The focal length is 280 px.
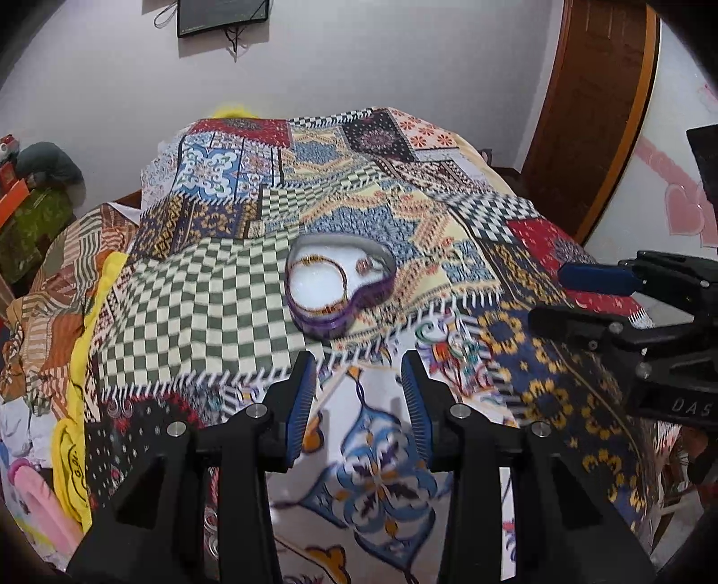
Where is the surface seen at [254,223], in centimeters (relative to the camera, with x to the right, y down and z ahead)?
(-15.0, -9.4, 36.6)

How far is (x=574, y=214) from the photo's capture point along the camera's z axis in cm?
139.2

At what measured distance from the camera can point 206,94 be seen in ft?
2.87

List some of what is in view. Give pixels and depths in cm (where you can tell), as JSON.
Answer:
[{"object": "heart-shaped jewelry box", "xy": [341, 287], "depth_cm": 23.2}, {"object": "patchwork bedspread", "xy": [215, 287], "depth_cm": 24.9}, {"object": "gold bangle", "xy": [319, 284]}, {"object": "small ring", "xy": [364, 266]}]

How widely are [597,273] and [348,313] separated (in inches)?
7.21

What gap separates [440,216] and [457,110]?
158.7 cm

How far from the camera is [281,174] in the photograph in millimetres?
465

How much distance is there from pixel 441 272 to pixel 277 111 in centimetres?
128.9

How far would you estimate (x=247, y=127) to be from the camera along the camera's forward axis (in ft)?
1.79

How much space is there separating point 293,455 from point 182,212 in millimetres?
405

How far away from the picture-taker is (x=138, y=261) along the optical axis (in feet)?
1.04

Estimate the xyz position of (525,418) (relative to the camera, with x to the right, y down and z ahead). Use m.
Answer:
(0.109, 0.084, 0.143)

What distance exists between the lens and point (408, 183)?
36.4cm

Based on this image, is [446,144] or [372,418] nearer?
[372,418]

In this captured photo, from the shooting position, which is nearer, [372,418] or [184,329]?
[372,418]

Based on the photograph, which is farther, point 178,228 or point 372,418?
point 178,228

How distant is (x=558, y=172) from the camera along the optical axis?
4.741 feet

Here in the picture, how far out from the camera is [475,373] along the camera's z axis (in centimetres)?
17.3
